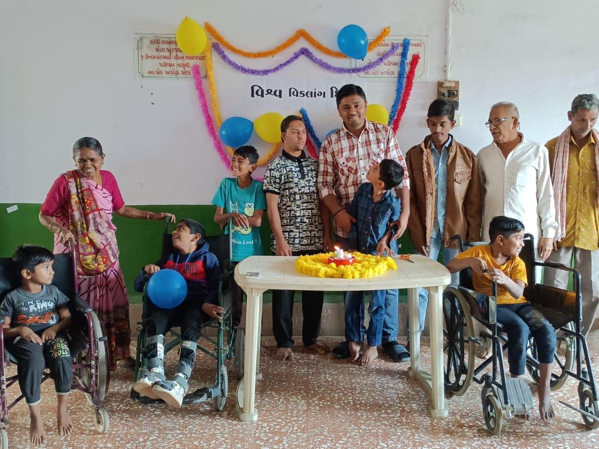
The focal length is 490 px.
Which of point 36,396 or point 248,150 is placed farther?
point 248,150

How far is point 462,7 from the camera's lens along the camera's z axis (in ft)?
11.9

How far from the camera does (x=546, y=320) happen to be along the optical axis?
2.50 meters

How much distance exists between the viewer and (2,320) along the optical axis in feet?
7.03

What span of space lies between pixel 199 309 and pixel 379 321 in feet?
3.88

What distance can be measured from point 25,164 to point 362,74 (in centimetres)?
257

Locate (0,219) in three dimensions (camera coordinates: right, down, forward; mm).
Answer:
(-2218, -36, 3614)

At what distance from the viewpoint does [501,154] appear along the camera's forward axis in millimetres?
3199

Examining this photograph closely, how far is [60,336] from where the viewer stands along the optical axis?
239 cm

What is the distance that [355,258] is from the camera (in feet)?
8.58

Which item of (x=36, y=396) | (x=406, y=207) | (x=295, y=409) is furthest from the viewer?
(x=406, y=207)

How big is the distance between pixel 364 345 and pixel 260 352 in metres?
0.72

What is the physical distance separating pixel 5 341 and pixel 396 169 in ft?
7.36

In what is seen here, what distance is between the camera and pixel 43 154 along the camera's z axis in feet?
11.7

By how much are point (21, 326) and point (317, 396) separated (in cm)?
156

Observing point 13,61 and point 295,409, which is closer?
point 295,409

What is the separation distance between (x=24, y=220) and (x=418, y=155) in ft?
9.54

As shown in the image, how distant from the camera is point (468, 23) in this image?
3642mm

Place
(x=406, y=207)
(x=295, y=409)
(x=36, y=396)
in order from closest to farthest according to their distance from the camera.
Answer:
(x=36, y=396) → (x=295, y=409) → (x=406, y=207)

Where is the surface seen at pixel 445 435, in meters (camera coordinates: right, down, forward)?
(0.69, 1.00, 2.32)

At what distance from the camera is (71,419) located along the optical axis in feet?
7.99

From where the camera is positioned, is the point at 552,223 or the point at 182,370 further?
the point at 552,223

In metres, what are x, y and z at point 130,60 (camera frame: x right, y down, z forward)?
(-1.23, -1.19, 3.54)
